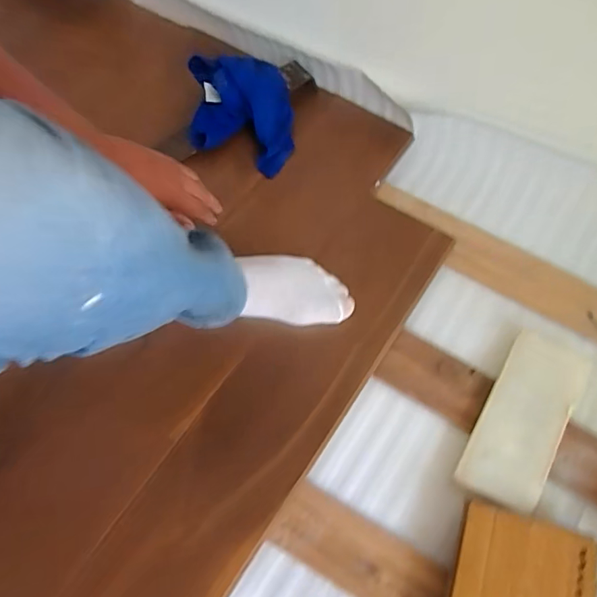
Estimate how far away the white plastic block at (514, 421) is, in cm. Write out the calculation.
Edge pixels: (558, 342), (491, 500)
Physical span: about 22.4 cm
Span in pixels = sqrt((558 - 491)^2 + (500 - 342)^2) = 172 px
Focal length: about 460 px
Distance from the camera = focal length * physical span / span in pixels = 460 * 22.4 / 172 = 59.9 cm
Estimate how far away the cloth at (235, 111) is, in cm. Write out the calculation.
Edge pixels: (262, 60), (263, 176)
Physical span: about 18.3 cm
Span in pixels = sqrt((263 - 262)^2 + (176 - 60)^2) = 116 px
Distance from the camera = focal length * physical span / span in pixels = 460 * 18.3 / 116 = 72.6 cm
